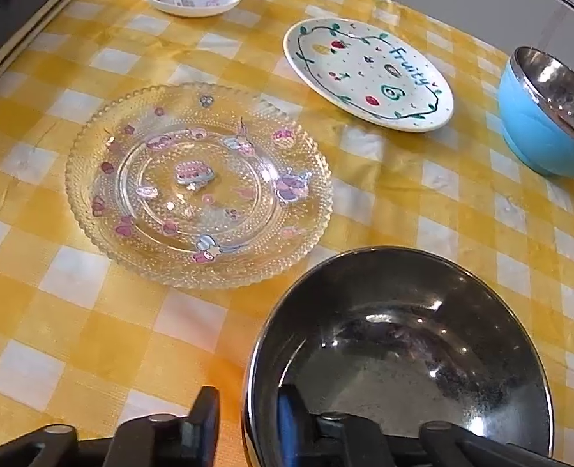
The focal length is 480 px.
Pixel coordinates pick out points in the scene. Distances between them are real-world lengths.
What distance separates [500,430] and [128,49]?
33.5 cm

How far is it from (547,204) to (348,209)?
196 millimetres

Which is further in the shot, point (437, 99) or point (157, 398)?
point (437, 99)

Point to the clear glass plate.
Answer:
(197, 186)

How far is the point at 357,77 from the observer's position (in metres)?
0.364

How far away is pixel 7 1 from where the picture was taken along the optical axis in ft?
0.975

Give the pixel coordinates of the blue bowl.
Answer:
(560, 115)

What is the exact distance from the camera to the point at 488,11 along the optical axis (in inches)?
52.85

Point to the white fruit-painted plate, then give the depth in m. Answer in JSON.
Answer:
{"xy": [370, 73], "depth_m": 0.372}

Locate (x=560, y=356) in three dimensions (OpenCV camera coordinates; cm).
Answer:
(18.4, 7.6, 27.2)

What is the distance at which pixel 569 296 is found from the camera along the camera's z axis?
0.306 metres

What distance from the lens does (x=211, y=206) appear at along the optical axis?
258 mm

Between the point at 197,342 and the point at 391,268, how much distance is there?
94 mm

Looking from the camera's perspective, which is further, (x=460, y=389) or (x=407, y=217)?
(x=407, y=217)

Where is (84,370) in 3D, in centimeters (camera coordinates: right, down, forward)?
(-9.0, 6.0, 19.1)

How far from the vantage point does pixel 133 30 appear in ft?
1.109

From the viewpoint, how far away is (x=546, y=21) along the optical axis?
1302 millimetres

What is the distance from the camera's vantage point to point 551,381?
25.9 centimetres

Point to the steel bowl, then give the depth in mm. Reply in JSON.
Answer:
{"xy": [398, 361], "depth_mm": 192}

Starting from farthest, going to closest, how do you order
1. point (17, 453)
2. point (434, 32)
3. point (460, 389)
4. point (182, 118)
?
point (434, 32), point (182, 118), point (460, 389), point (17, 453)

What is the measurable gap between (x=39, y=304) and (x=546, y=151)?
36.8 centimetres
